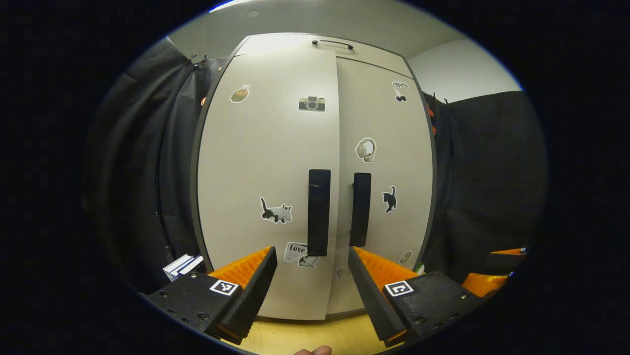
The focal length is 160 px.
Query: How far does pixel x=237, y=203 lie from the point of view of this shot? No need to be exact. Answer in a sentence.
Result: The distance between the camera and pixel x=237, y=203 comes out to 9 inches.
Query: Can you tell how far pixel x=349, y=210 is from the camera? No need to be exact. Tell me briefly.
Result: Measured from the camera, pixel x=349, y=210 is 11 inches away.
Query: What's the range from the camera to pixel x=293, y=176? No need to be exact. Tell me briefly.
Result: Looking through the camera, pixel x=293, y=176 is about 10 inches away.
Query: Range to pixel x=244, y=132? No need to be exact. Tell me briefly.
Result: Pixel x=244, y=132 has a depth from the camera of 9 inches.
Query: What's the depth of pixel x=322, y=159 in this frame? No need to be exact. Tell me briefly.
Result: The distance from the camera to pixel x=322, y=159 is 10 inches.
